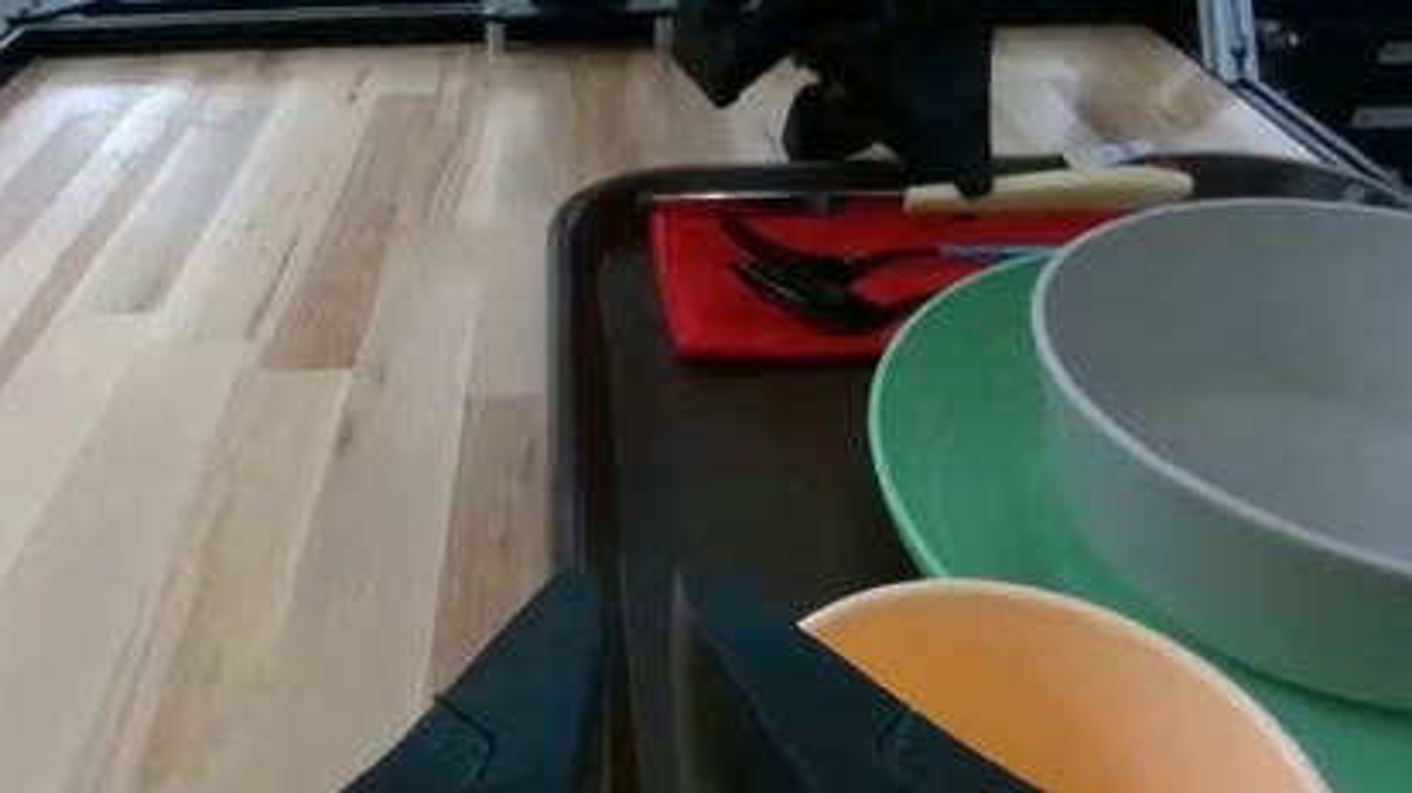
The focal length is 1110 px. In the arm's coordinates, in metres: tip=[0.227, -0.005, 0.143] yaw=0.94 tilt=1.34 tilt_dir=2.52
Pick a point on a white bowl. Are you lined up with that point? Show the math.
White bowl: at (1345, 370)
Spot straight below the gripper: below the picture
Offset right in the picture ≈ 0.228 m
Offset up in the picture ≈ 0.212 m
Picture right, in the arm's axes = (cos(yaw), sin(yaw)) = (cos(0.94), sin(0.94)) = (0.590, 0.808)
Picture up, in the arm's axes = (-sin(yaw), cos(yaw)) = (-0.808, 0.590)
Move = offset right × picture right + offset up × picture up = 0.228 × (0.590, 0.808) + 0.212 × (-0.808, 0.590) = (-0.037, 0.309) m
New position = tip + move = (0.227, -0.005) + (-0.037, 0.309) = (0.190, 0.304) m
Distance to move = √((-0.037)² + 0.309²) = 0.311 m
Lined up (within 0.02 m)? 0.311 ≥ 0.02, so no
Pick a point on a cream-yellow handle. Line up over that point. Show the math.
Cream-yellow handle: at (1078, 186)
Spot straight below the gripper: below the picture
Offset right in the picture ≈ 0.209 m
Offset up in the picture ≈ 0.370 m
Picture right, in the arm's axes = (cos(yaw), sin(yaw)) = (cos(0.94), sin(0.94)) = (0.590, 0.808)
Picture up, in the arm's axes = (-sin(yaw), cos(yaw)) = (-0.808, 0.590)
Move = offset right × picture right + offset up × picture up = 0.209 × (0.590, 0.808) + 0.370 × (-0.808, 0.590) = (-0.176, 0.387) m
New position = tip + move = (0.227, -0.005) + (-0.176, 0.387) = (0.051, 0.382) m
Distance to move = √((-0.176)² + 0.387²) = 0.425 m
Lined up already (within 0.02 m)? 0.425 ≥ 0.02, so no
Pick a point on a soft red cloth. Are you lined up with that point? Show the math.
Soft red cloth: at (729, 323)
Spot straight below the gripper: below the picture
Offset right in the picture ≈ 0.050 m
Offset up in the picture ≈ 0.294 m
Picture right, in the arm's axes = (cos(yaw), sin(yaw)) = (cos(0.94), sin(0.94)) = (0.590, 0.808)
Picture up, in the arm's axes = (-sin(yaw), cos(yaw)) = (-0.808, 0.590)
Move = offset right × picture right + offset up × picture up = 0.050 × (0.590, 0.808) + 0.294 × (-0.808, 0.590) = (-0.208, 0.214) m
New position = tip + move = (0.227, -0.005) + (-0.208, 0.214) = (0.019, 0.209) m
Distance to move = √((-0.208)² + 0.214²) = 0.298 m
Lined up (within 0.02 m)? 0.298 ≥ 0.02, so no
